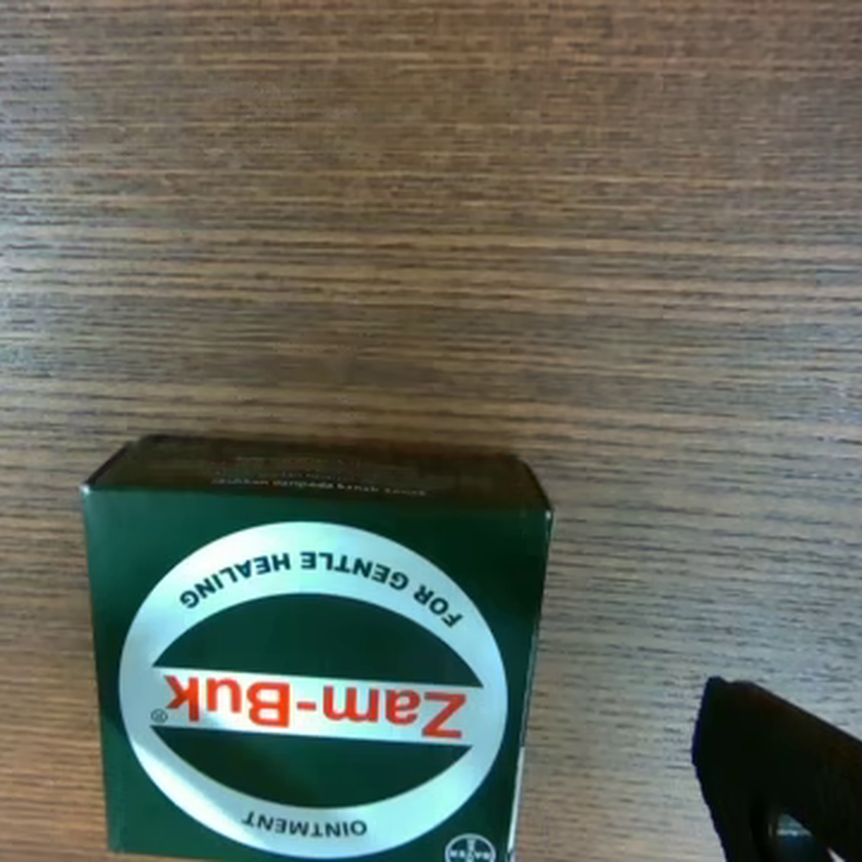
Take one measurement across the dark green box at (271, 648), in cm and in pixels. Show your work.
Actual size ≈ 6.2 cm
Edge pixels: (97, 647), (533, 652)
Size in the image = √((533 − 97)² + (652 − 647)²) = 436 px
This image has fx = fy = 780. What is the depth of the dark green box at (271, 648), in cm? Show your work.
Distance from the camera = focal length × actual size ÷ size in the image = 780 × 6.2 ÷ 436 = 11.1 cm
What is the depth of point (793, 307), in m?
0.121
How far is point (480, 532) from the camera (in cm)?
10.3
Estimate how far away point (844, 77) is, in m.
0.113
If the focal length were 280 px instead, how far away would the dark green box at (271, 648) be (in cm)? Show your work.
Distance from the camera = focal length × actual size ÷ size in the image = 280 × 6.2 ÷ 436 = 4.0 cm
